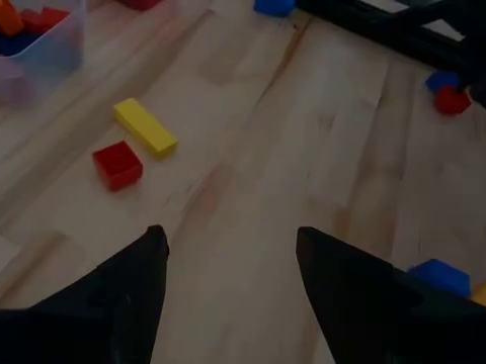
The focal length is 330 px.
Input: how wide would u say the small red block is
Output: 1.4in
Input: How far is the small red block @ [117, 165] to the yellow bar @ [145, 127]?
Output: 2.3in
